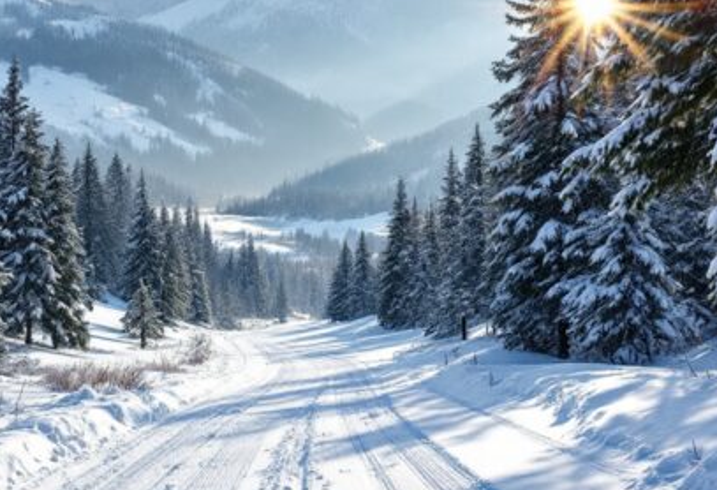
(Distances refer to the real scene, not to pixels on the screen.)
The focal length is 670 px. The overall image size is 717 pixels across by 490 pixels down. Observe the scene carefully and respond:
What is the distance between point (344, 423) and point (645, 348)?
41.8 ft

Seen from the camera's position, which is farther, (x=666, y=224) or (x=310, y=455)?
(x=666, y=224)

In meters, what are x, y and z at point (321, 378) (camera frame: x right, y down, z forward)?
(-1.29, 4.38, 21.76)

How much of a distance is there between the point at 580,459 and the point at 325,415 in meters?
5.28

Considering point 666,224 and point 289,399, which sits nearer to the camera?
point 289,399

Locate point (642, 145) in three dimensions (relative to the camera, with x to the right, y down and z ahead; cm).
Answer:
(375, -133, 983)

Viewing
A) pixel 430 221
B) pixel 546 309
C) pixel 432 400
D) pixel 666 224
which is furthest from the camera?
pixel 430 221

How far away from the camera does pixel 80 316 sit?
3441cm

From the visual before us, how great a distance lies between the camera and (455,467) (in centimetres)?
764

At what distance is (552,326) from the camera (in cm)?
2282

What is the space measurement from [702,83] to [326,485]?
703cm

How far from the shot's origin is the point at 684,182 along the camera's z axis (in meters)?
9.93

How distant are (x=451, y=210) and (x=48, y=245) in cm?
3023

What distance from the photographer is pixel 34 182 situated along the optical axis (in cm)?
3205

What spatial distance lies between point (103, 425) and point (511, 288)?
15.2 meters

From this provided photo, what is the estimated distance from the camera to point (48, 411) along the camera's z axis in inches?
412

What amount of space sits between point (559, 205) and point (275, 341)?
41.6 metres

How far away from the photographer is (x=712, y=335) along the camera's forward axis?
3195 cm

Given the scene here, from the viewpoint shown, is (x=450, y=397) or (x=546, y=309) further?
(x=546, y=309)

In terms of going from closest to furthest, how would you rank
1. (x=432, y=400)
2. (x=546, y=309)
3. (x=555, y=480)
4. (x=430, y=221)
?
(x=555, y=480), (x=432, y=400), (x=546, y=309), (x=430, y=221)

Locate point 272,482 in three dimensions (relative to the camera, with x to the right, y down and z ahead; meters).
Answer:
(-0.92, 2.50, 6.87)

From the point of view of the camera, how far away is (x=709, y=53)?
31.0 feet

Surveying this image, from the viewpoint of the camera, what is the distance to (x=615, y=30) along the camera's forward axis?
406 inches
